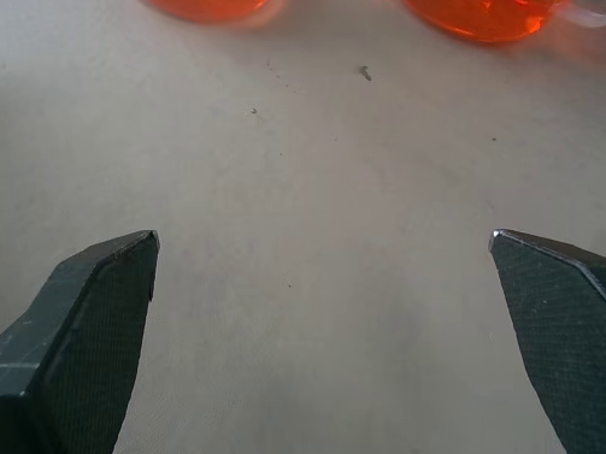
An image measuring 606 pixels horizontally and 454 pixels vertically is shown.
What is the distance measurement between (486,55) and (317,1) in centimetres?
8.4

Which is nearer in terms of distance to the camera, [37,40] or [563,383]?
[563,383]

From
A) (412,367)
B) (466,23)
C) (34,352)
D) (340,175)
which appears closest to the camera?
(34,352)

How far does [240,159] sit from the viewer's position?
0.530 ft

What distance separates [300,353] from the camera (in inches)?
5.19

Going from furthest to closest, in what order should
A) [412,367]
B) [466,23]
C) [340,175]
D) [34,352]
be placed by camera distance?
[466,23]
[340,175]
[412,367]
[34,352]

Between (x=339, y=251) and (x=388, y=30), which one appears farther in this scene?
(x=388, y=30)

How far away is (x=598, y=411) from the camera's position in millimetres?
69

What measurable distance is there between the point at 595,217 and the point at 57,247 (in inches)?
7.42

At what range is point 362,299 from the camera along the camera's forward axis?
0.474ft

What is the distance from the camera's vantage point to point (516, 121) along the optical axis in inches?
8.06

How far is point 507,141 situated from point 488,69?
1.78 inches

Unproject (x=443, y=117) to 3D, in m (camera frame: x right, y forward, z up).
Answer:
(0.058, 0.196, 0.045)

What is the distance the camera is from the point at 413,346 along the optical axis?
0.14 meters

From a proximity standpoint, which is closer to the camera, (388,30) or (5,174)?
(5,174)

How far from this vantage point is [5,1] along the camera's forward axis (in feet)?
0.58

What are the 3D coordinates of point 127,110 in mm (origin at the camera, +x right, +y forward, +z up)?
(-61, 162, 41)

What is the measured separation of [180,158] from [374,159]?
69 millimetres

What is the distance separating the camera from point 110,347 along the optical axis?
2.85 inches

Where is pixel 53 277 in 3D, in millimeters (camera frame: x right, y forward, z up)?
(-39, 72, -8)

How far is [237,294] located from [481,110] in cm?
13.5

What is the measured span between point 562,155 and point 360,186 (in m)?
0.09

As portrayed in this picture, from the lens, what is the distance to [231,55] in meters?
0.19
